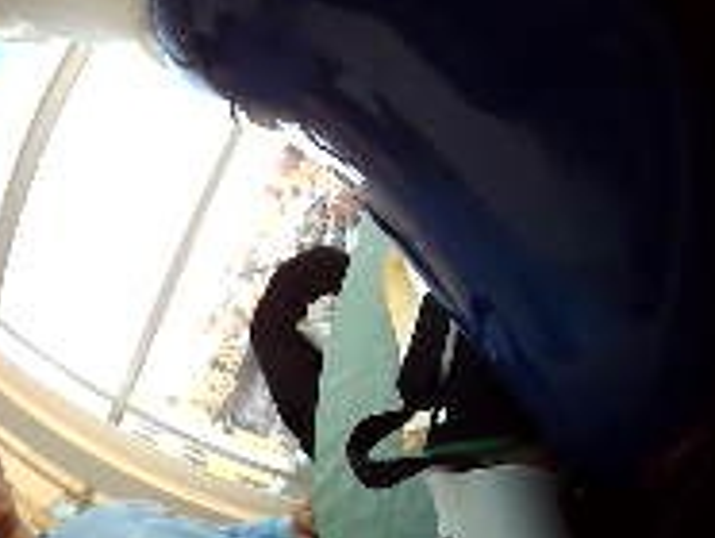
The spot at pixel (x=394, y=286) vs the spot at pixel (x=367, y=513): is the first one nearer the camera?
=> No
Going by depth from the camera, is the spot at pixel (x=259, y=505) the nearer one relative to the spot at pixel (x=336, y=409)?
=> No
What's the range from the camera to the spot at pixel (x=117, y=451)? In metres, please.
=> Approx. 1.091 m
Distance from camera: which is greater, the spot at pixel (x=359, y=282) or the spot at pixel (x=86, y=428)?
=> The spot at pixel (x=86, y=428)
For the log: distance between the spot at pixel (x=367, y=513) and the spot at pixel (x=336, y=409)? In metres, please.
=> Approx. 0.161 m
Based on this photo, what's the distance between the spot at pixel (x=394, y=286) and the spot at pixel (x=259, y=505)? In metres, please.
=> Approx. 1.682 m
